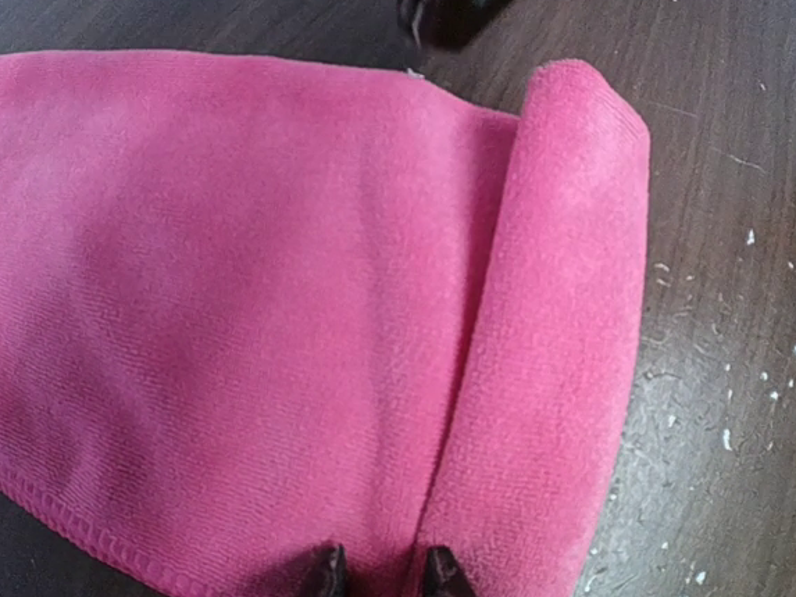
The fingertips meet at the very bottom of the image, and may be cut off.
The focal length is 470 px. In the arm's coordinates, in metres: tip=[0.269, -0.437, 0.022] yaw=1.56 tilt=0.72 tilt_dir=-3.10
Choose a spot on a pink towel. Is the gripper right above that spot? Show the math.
Pink towel: at (260, 308)
Going straight down, the gripper lands at: (386, 568)
Offset right in the image ≈ -0.029 m
Offset up in the image ≈ 0.057 m
Image right, in the arm's axes = (cos(yaw), sin(yaw)) = (cos(1.56), sin(1.56)) = (0.011, 1.000)
Image up, in the arm's axes = (-sin(yaw), cos(yaw)) = (-1.000, 0.011)
Move = offset right · image right + offset up · image up = -0.029 · (0.011, 1.000) + 0.057 · (-1.000, 0.011) = (-0.057, -0.028) m
Target = tip + move = (0.269, -0.437) + (-0.057, -0.028) = (0.212, -0.465) m
Length of the move = √((-0.057)² + (-0.028)²) = 0.064 m
Lined up (within 0.02 m)? 0.064 ≥ 0.02, so no
